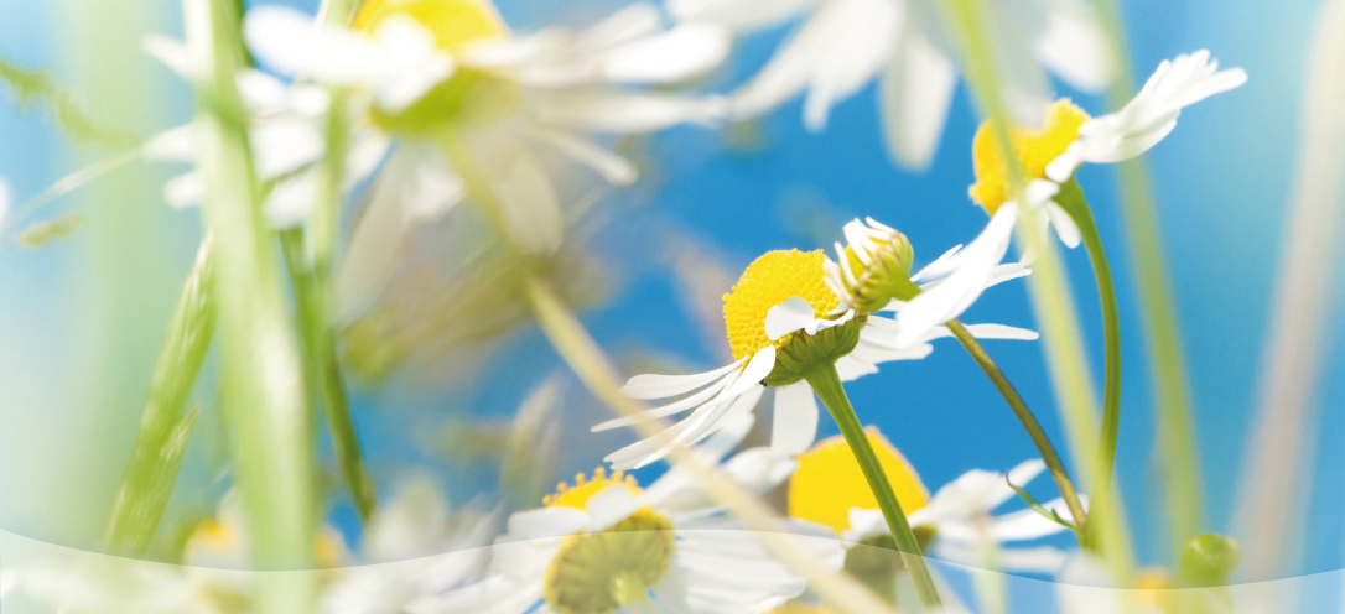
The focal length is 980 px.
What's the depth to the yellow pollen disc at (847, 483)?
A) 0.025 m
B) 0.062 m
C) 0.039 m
B
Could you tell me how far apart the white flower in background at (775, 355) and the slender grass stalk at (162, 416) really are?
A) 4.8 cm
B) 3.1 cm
B
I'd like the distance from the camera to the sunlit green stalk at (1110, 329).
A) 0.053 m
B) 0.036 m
A
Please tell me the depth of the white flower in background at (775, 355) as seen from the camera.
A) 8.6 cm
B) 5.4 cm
B
